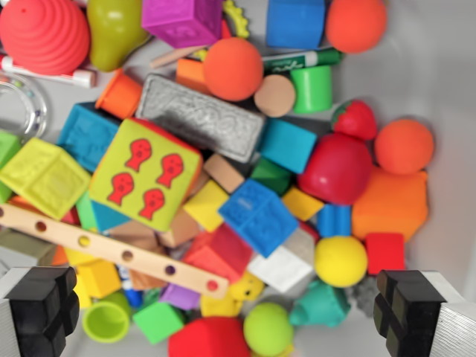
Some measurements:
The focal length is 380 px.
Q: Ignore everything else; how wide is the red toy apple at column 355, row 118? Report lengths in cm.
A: 4.9 cm.
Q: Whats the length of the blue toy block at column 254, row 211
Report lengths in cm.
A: 7.5 cm.
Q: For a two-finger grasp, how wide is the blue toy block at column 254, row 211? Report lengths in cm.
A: 5.3 cm.
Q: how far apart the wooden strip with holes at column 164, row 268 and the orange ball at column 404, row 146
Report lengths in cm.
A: 29.2 cm.
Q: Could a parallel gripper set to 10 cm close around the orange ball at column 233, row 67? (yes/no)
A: Yes.
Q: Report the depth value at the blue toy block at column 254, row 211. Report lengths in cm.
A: 37.5 cm.
